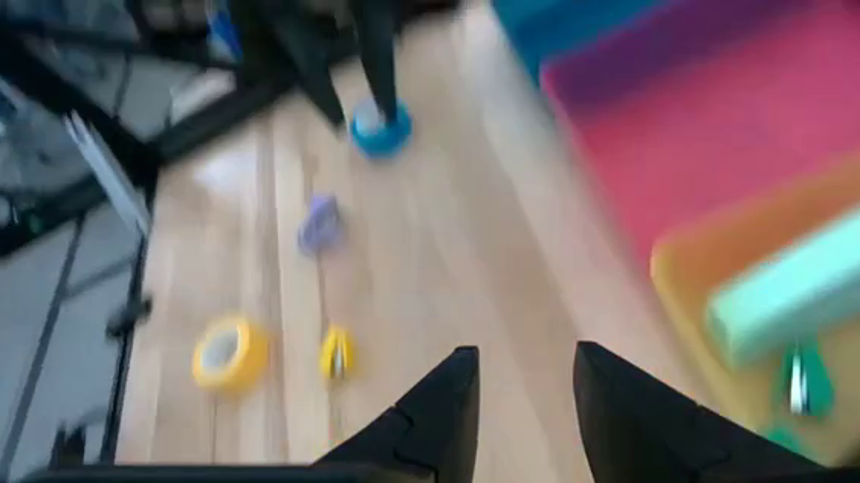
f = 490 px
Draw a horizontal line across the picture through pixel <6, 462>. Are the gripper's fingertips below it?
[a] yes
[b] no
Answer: b
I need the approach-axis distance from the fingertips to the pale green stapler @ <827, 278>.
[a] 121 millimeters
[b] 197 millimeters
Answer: a
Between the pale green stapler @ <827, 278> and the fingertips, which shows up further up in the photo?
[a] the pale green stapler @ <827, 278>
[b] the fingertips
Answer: a
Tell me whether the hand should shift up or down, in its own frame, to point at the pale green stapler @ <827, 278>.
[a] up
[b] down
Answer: b
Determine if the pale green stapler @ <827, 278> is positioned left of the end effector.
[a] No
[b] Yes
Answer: a
